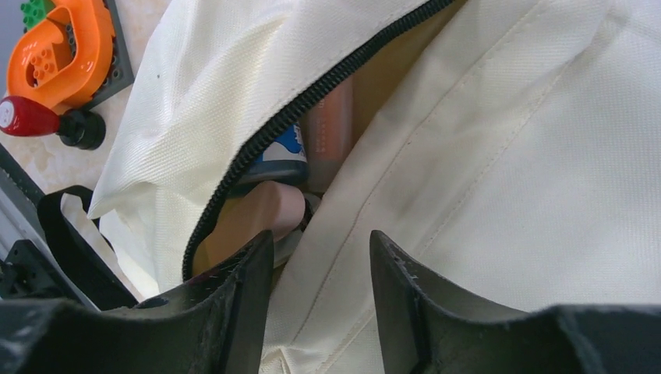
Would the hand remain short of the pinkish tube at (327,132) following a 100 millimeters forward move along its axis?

no

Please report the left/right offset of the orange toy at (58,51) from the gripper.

left: 277 millimeters

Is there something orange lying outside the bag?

Yes, an orange plastic piece is lying outside it.

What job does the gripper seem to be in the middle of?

It seems to be handling an open fabric bag with some items inside.

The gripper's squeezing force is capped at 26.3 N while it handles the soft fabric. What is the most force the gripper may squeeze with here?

26.3 N

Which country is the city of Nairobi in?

Nairobi is in Kenya.

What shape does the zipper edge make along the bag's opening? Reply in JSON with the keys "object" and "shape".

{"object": "zipper edge", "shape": "curved"}

